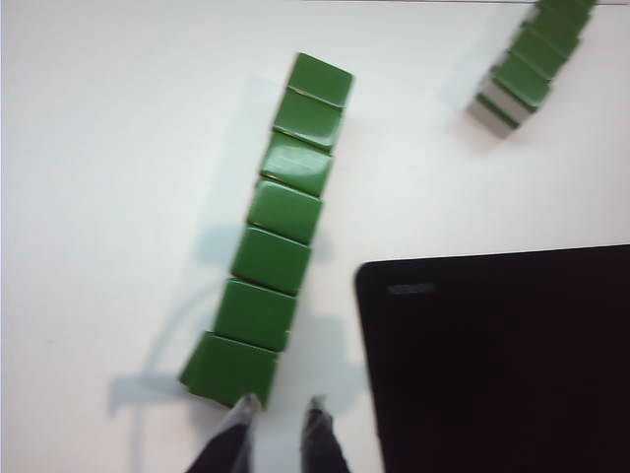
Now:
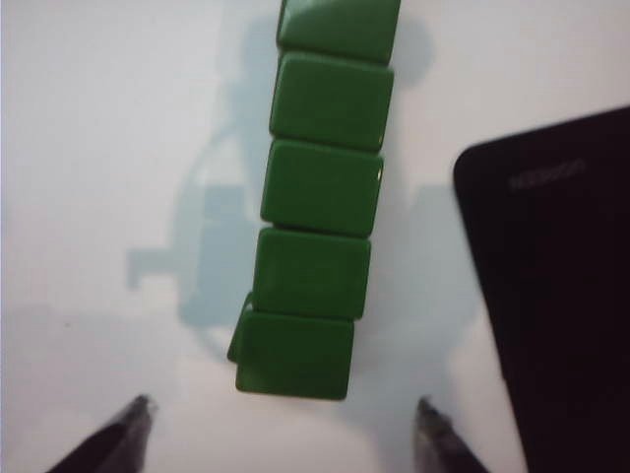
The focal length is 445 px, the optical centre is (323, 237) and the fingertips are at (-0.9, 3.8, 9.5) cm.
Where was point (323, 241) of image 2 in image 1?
[266, 293]
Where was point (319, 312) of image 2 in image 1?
[255, 341]
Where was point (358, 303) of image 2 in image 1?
[282, 339]
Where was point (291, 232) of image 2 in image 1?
[247, 283]
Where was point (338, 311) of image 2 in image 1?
[268, 343]
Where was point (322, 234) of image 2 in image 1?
[266, 288]
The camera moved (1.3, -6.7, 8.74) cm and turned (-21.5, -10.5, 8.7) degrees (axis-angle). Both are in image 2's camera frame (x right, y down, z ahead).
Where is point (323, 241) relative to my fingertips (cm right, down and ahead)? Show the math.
Match in image 1: (266, 293)
Lens distortion: small
With the camera's turn undone = (266, 293) rotated by (21.5, 10.5, -8.7) degrees = (344, 126)
Disparity in y = 126 - 241 = -115 px
Pixels from centre = 126 - 237 = -111 px
Depth = (focal length · move down - pixels from centre · move ahead) / disparity = (445 · (-6.7) - (-111) · 8.74) / (-115) = (-2981.5 - (-970.14)) / (-115) = -2011.36 / (-115) = 17.5 cm
Right of the camera = (x - centre x) · depth / focal length = (323 - 323) · 17.5 / 445 = 0.0 cm
Down from the camera = (y - centre y) · depth / focal length = (241 - 237) · 17.5 / 445 = 0.2 cm
From the fingertips = (right, down, depth) - fingertips = (0.0, 0.2, 17.5) - (-0.9, 3.8, 9.5) = (0.9, -3.6, 8.0) cm
If I closed now, would that point be between the fingertips? no
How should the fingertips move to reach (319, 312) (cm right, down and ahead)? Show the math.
Match in image 1: (255, 341)
Lens distortion: small
With the camera's turn undone = (255, 341) rotated by (21.5, 10.5, -8.7) degrees = (342, 174)
Disparity in y = 174 - 312 = -138 px
Pixels from centre = 174 - 237 = -63 px
Depth = (focal length · move down - pixels from centre · move ahead) / disparity = (445 · (-6.7) - (-63) · 8.74) / (-138) = (-2981.5 - (-550.62)) / (-138) = -2430.88 / (-138) = 17.6 cm
Right of the camera = (x - centre x) · depth / focal length = (319 - 323) · 17.6 / 445 = -0.2 cm
Down from the camera = (y - centre y) · depth / focal length = (312 - 237) · 17.6 / 445 = 3.0 cm
From the fingertips = (right, down, depth) - fingertips = (-0.2, 3.0, 17.6) - (-0.9, 3.8, 9.5) = (0.7, -0.8, 8.1) cm
If I closed now, would that point be between the fingertips? no
